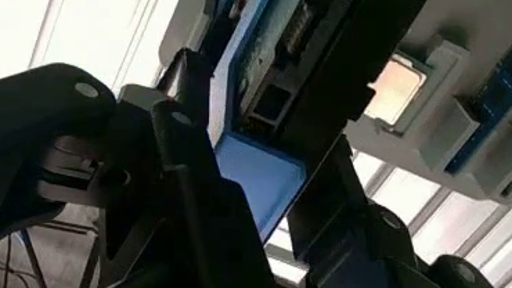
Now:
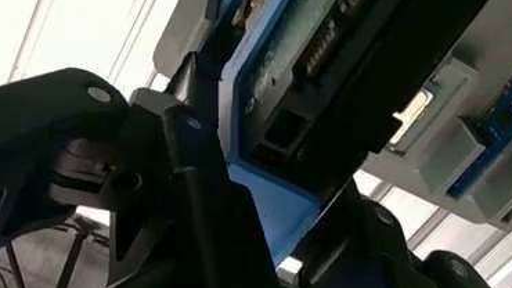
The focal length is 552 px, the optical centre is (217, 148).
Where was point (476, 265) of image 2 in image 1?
[481, 244]
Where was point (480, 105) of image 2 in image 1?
[474, 84]
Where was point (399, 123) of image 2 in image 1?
[374, 93]
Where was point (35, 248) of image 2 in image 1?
[56, 252]
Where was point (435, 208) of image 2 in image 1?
[436, 187]
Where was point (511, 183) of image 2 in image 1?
[508, 158]
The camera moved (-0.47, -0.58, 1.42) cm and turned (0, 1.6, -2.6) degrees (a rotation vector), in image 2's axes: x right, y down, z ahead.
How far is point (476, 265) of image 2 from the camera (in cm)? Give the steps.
In image 1: (481, 244)
Lens distortion: small
Without the rotation = (481, 244) rotated by (0, -1.6, 2.6) degrees = (458, 254)
Disparity in x = 458 - 476 = -18 px
Pixels from centre = 458 - 217 = 241 px
Depth = (focal length * move right - pixels from centre * move ahead) / disparity = (552 * (-0.47) - 241 * 1.42) / (-18) = (-259.44 - 342.22) / (-18) = -601.66 / (-18) = 33.4 cm
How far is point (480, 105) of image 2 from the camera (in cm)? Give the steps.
In image 1: (474, 84)
Lens distortion: small
Without the rotation = (474, 84) rotated by (0, -1.6, 2.6) degrees = (458, 96)
Disparity in x = 458 - 480 = -22 px
Pixels from centre = 458 - 217 = 241 px
Depth = (focal length * move right - pixels from centre * move ahead) / disparity = (552 * (-0.47) - 241 * 1.42) / (-22) = (-259.44 - 342.22) / (-22) = -601.66 / (-22) = 27.3 cm
